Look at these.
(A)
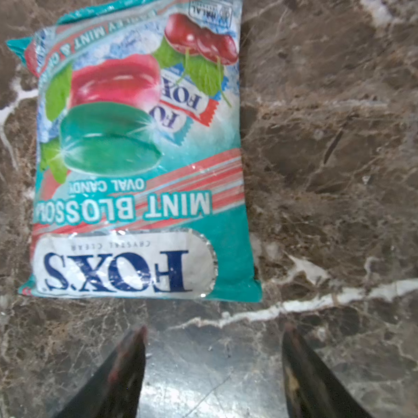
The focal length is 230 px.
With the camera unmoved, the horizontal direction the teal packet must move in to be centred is right.
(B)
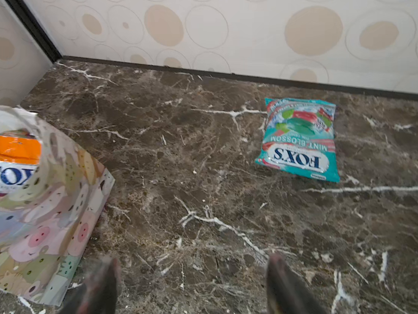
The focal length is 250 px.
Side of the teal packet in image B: right.
